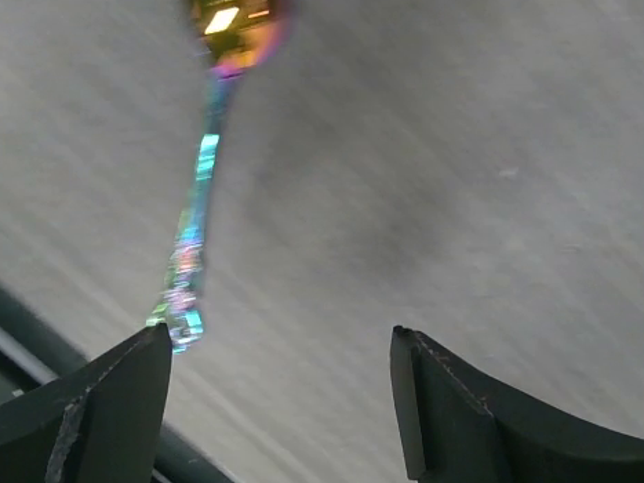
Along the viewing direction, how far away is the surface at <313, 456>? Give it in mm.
~230 millimetres

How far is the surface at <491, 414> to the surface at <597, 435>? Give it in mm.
~15 millimetres

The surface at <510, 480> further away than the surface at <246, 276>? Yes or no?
No

